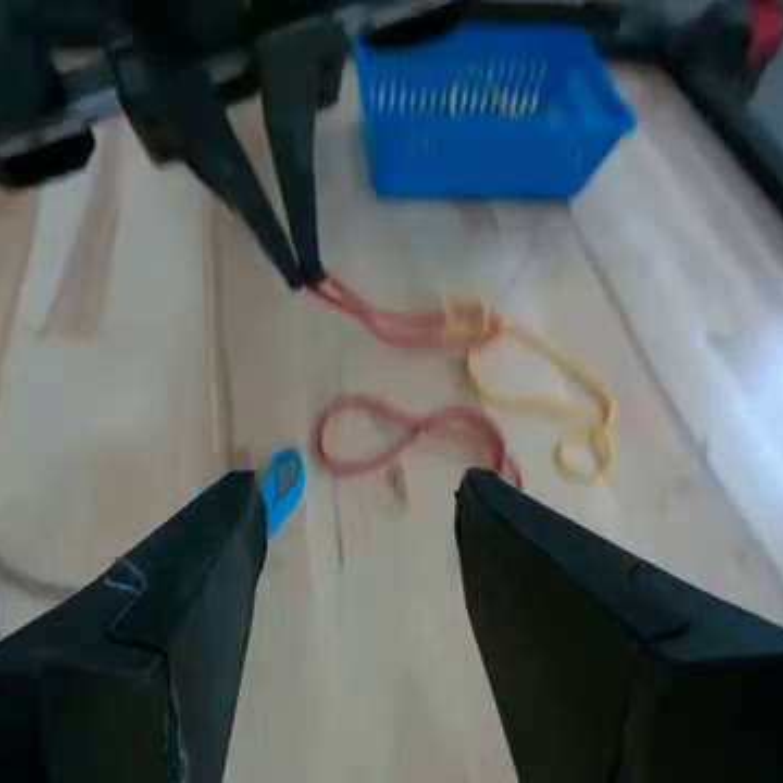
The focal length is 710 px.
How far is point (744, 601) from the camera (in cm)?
27.5
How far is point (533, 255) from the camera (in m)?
0.399
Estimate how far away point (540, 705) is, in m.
0.079
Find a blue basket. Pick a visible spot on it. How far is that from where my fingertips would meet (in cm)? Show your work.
Where the fingertips would meet: at (372, 506), depth ≈ 10.9 cm
Blue basket: at (460, 98), depth ≈ 47.5 cm
Forward = object depth - fingertip depth = 47.5 - 10.9 = 36.6 cm
Right of the fingertips ≈ 9.5 cm
Down from the fingertips ≈ -21.2 cm
Total distance = √(forward² + right² + down²) = √(36.6² + 9.5² + (-21.2)²) = 43.4 cm
